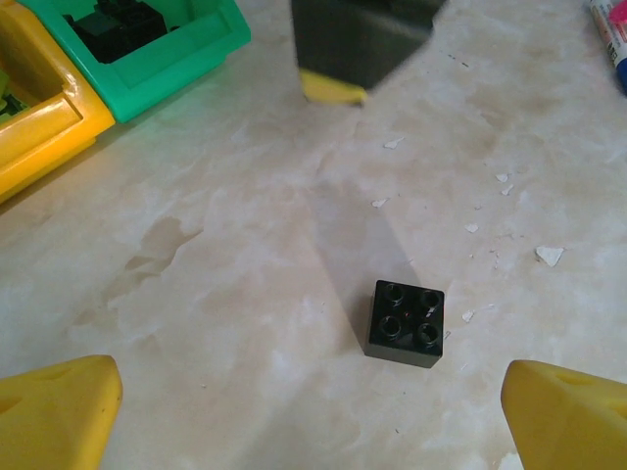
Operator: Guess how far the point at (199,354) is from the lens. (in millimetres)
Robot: about 183 mm
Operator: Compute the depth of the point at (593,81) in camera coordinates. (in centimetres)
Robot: about 29.3 cm
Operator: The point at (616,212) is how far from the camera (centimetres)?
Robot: about 22.4 cm
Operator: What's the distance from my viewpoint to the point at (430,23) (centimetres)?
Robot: about 15.0 cm
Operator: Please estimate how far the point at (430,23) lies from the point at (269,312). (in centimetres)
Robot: about 14.6 cm
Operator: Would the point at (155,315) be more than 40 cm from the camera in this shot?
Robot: nope
